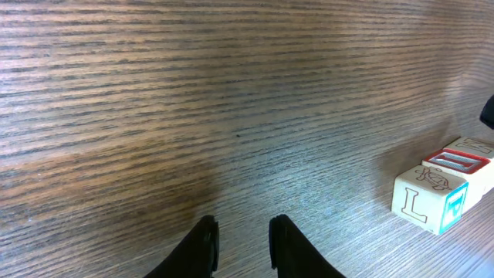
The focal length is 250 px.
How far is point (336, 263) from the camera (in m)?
0.162
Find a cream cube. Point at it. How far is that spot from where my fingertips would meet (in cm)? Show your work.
Where the fingertips would meet: pixel (244, 228), depth ≈ 9.5 cm
Cream cube: pixel (429, 193), depth ≈ 15.3 cm
Ahead = object depth − fingertip depth = 15.3 − 9.5 = 5.8 cm
Right of the fingertips ≈ 11.3 cm
Down from the fingertips ≈ -0.1 cm
Straight-line distance = √(ahead² + right² + down²) = √(5.8² + 11.3² + (-0.1)²) = 12.7 cm
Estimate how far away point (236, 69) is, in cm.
9.4
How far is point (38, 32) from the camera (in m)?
0.064
